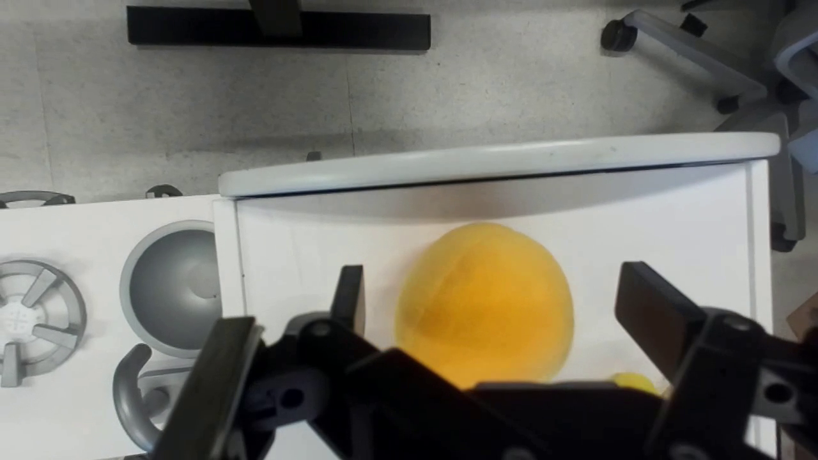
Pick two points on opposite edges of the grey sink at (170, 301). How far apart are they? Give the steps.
Real size ≈ 15.5 cm
Endpoints: (163, 226), (176, 356)
Apparent size = √((176 − 163)² + (356 − 226)²) = 131 px
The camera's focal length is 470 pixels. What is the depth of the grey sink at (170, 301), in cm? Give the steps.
Distance from the camera = focal length × real size ÷ apparent size = 470 × 15.5 ÷ 131 = 55.6 cm
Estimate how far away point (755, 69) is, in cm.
97.9
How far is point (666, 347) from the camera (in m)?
0.134
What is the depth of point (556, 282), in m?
0.166
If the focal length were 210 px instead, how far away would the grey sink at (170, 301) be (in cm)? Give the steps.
Distance from the camera = focal length × real size ÷ apparent size = 210 × 15.5 ÷ 131 = 24.8 cm
